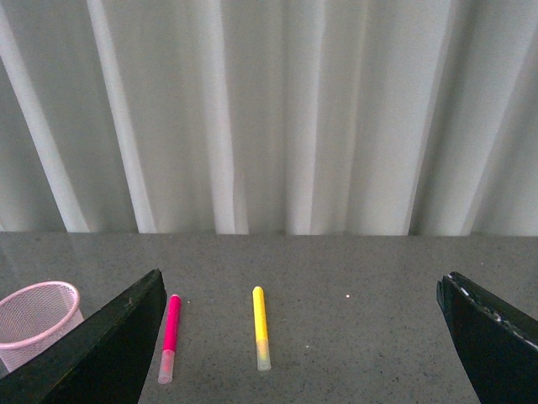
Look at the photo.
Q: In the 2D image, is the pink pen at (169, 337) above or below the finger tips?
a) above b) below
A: b
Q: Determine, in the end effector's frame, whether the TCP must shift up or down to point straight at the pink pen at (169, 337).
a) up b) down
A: b
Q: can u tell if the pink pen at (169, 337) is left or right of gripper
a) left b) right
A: a
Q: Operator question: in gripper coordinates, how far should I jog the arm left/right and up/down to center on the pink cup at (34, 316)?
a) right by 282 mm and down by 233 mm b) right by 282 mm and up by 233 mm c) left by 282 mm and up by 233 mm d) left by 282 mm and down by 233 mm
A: d
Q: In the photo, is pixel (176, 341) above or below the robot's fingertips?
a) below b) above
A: a
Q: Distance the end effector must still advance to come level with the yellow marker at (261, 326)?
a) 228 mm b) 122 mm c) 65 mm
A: a
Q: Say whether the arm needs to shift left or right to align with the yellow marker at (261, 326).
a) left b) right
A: a
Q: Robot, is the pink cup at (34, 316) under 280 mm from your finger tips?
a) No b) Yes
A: a
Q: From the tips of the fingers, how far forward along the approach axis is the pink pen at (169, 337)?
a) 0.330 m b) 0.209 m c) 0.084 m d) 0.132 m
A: b
